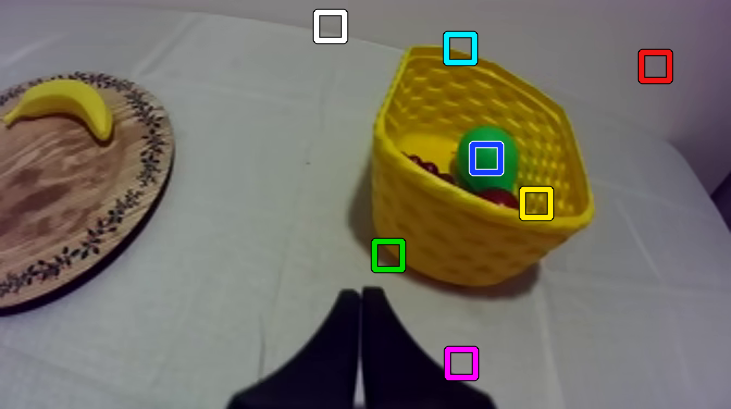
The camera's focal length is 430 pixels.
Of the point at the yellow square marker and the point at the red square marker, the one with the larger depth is the point at the red square marker.
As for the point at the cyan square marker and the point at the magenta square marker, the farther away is the point at the cyan square marker.
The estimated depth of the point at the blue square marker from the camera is 38.5 centimetres.
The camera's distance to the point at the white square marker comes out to 59.4 centimetres.
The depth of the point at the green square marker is 34.3 centimetres.
